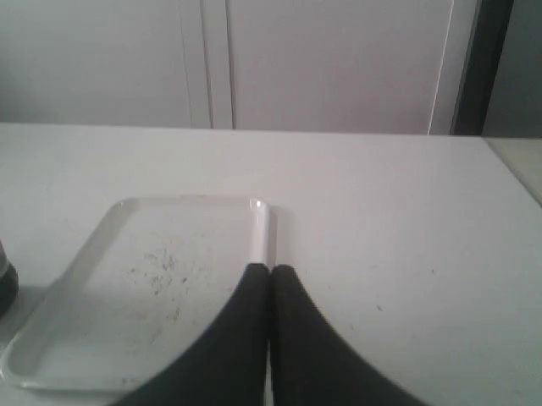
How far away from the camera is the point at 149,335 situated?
1.138ft

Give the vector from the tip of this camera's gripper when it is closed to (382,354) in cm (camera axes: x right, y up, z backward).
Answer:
(8.8, -10.1, -20.9)

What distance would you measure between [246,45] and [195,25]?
0.475ft

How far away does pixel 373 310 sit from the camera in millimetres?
368

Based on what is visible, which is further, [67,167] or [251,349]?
[67,167]

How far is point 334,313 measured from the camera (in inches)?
14.41

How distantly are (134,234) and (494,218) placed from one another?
41.7cm

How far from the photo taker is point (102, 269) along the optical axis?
41.9cm

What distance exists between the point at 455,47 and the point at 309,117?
1.349 feet

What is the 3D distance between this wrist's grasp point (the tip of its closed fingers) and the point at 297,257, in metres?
0.318

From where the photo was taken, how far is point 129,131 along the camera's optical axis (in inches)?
29.92

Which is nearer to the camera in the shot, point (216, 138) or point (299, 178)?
point (299, 178)

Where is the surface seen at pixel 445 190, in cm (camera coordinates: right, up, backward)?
(23.1, -0.8, -55.2)

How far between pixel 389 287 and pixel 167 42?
3.243 feet

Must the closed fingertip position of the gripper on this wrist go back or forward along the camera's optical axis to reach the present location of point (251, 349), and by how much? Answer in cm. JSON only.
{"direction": "back", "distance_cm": 4.5}

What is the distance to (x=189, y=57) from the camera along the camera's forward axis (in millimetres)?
1168

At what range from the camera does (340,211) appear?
1.669ft

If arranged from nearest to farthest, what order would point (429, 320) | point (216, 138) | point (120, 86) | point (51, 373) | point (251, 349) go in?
point (251, 349)
point (51, 373)
point (429, 320)
point (216, 138)
point (120, 86)

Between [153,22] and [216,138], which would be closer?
[216,138]

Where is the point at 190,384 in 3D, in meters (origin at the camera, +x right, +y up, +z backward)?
(-0.012, -0.030, -0.062)

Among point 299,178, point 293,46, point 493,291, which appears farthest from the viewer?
point 293,46

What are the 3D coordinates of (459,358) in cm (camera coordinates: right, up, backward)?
(14.6, -13.4, -32.5)

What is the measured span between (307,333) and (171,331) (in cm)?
29.8

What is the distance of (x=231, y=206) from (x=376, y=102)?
2.524ft

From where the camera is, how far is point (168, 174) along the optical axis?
0.603 meters

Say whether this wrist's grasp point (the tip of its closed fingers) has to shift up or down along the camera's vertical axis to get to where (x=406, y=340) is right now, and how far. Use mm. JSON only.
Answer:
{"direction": "down", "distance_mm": 94}

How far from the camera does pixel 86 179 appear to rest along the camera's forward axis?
23.31 inches
